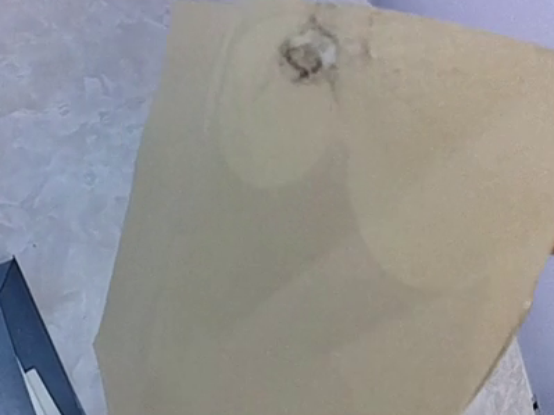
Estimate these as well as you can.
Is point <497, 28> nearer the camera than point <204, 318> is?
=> No.
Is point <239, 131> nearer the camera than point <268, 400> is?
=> No.
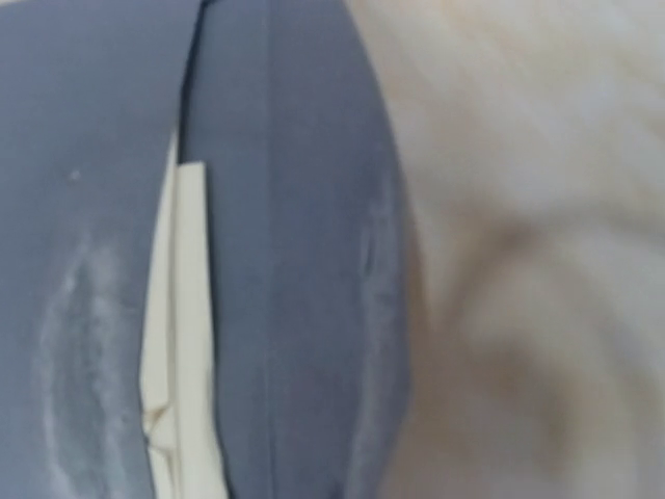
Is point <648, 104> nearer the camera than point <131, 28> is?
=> Yes.
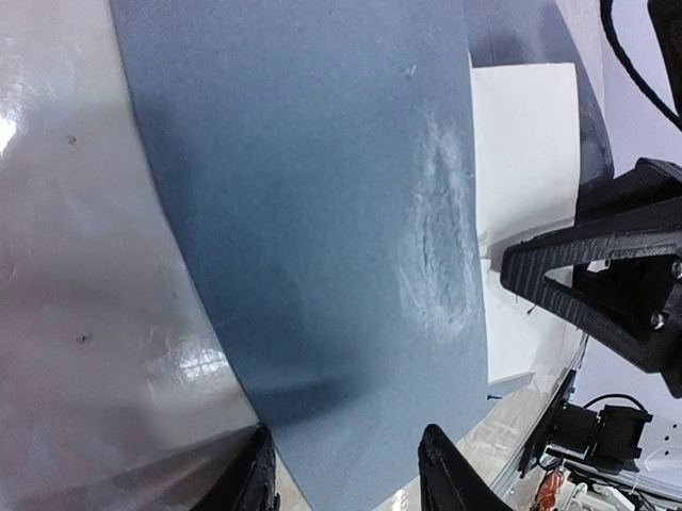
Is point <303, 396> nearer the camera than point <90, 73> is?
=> No.
